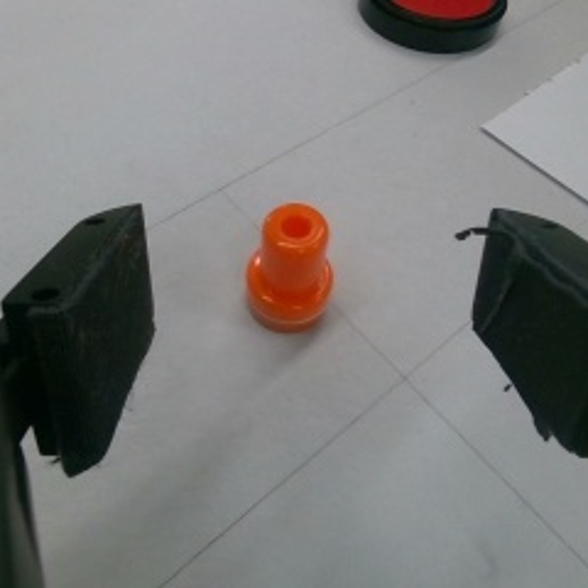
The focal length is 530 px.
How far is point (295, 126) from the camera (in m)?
0.206
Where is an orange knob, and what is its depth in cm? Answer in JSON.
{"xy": [287, 268], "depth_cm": 14.1}
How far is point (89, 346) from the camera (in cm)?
7.9
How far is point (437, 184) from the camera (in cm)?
19.4
